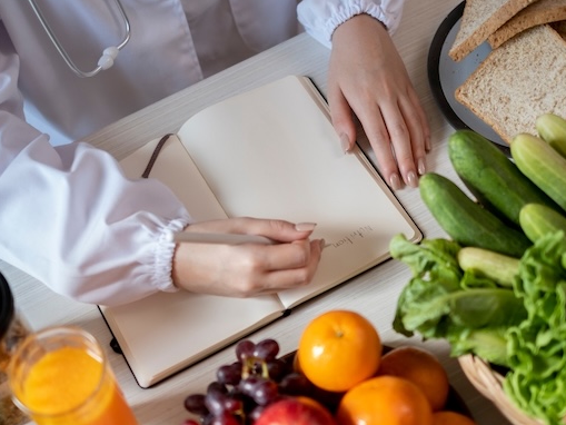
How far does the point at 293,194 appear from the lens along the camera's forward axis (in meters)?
0.88

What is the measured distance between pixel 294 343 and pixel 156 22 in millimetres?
550

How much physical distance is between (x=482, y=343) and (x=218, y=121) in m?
0.50

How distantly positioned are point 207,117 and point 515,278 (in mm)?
521

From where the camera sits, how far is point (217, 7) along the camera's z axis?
1170 mm

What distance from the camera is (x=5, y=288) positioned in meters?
0.64

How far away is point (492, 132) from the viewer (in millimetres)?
880

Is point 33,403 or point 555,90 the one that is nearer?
point 33,403

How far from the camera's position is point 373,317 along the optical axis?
0.78 m

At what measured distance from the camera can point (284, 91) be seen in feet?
3.17

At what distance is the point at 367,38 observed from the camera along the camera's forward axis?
959mm

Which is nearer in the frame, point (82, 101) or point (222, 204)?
point (222, 204)

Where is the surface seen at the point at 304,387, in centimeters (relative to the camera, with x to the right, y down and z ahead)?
(2, 15, 64)

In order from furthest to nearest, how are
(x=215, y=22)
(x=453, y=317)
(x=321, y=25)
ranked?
1. (x=215, y=22)
2. (x=321, y=25)
3. (x=453, y=317)

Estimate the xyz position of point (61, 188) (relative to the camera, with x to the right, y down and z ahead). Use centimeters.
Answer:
(-25, -3, 83)

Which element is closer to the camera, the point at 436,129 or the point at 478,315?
the point at 478,315

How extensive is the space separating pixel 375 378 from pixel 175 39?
0.69 m

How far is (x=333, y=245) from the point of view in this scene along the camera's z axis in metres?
0.83

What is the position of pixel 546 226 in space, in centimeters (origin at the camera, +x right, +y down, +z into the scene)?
(21, 1, 57)

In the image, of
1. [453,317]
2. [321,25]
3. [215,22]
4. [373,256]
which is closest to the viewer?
[453,317]

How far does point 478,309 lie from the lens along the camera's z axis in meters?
0.56

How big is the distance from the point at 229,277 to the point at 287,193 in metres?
0.15

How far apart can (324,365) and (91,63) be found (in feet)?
2.24
